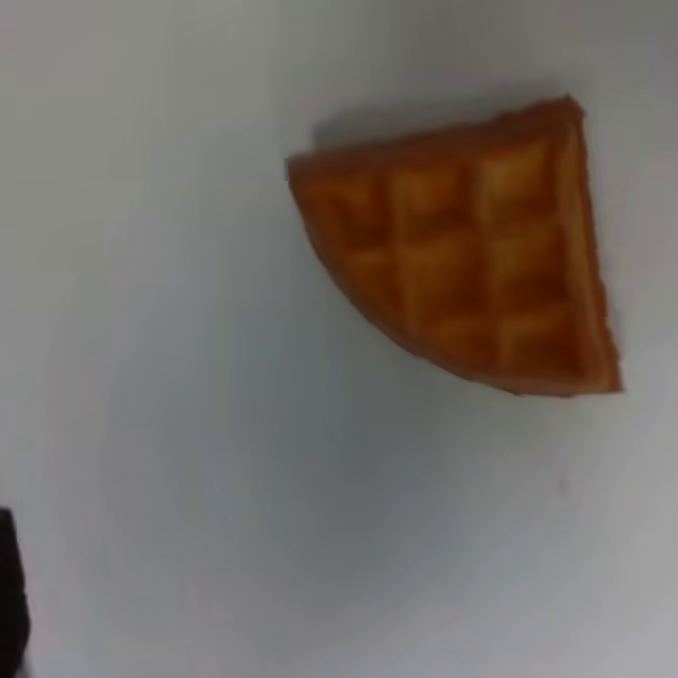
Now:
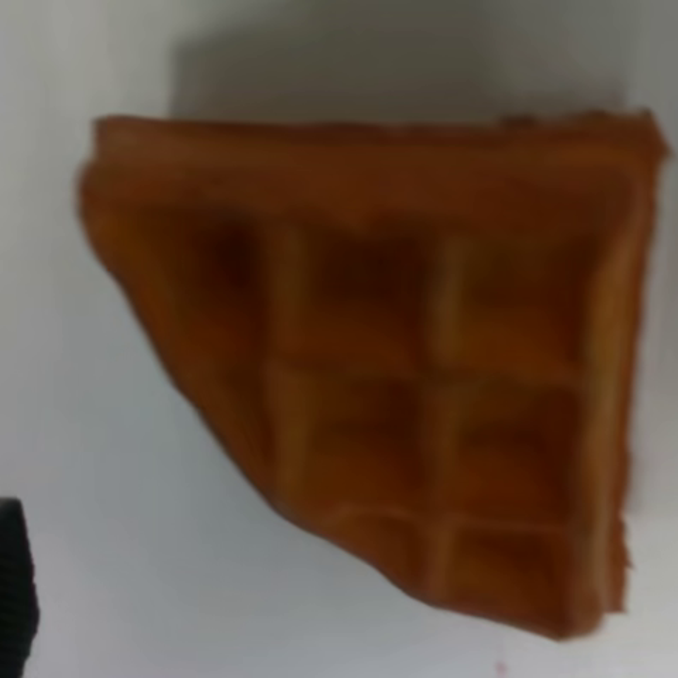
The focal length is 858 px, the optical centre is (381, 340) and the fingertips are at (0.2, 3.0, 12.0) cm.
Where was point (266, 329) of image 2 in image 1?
[392, 228]
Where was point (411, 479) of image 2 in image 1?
[479, 302]
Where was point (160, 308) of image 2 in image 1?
[334, 231]
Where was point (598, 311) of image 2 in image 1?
[560, 182]
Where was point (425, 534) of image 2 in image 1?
[491, 332]
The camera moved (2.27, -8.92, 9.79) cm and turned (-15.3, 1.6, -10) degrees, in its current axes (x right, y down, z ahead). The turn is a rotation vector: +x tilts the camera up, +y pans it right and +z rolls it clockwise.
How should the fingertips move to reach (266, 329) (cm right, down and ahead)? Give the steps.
Same point in image 1: (392, 228)
Lens distortion: small
Corrected for the turn = (392, 228) rotated by (15.3, -1.6, 10) degrees = (410, -16)
Shift in y = -16 - 329 = -345 px
Pixels from centre = -16 - 340 = -356 px
Depth = (focal length * move down - pixels from centre * move ahead) / shift = (858 * (-8.92) - (-356) * 9.79) / (-345) = (-7653.36 - (-3485.24)) / (-345) = -4168.12 / (-345) = 12.1 cm
Right of the camera = (x - centre x) * depth / focal length = (266 - 381) * 12.1 / 858 = -1.6 cm
Down from the camera = (y - centre y) * depth / focal length = (329 - 340) * 12.1 / 858 = -0.2 cm
From the fingertips = (right, down, depth) - fingertips = (-1.6, -0.2, 12.1) - (0.2, 3.0, 12.0) = (-1.8, -3.2, 0.1) cm
Would the fingertips close on that exact spot? no
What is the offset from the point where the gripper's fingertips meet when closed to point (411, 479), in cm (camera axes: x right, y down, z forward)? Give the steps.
Same point in image 1: (479, 302)
Lens distortion: small
Corrected for the turn = (479, 302) rotated by (15.3, -1.6, 10) degrees = (485, 82)
Shift in y = 82 - 479 = -397 px
Pixels from centre = 82 - 340 = -258 px
Depth = (focal length * move down - pixels from centre * move ahead) / shift = (858 * (-8.92) - (-258) * 9.79) / (-397) = (-7653.36 - (-2525.82)) / (-397) = -5127.54 / (-397) = 12.9 cm
Right of the camera = (x - centre x) * depth / focal length = (411 - 381) * 12.9 / 858 = 0.5 cm
Down from the camera = (y - centre y) * depth / focal length = (479 - 340) * 12.9 / 858 = 2.1 cm
From the fingertips = (right, down, depth) - fingertips = (0.5, 2.1, 12.9) - (0.2, 3.0, 12.0) = (0.3, -0.9, 0.9) cm
Would the fingertips close on that exact spot? maybe
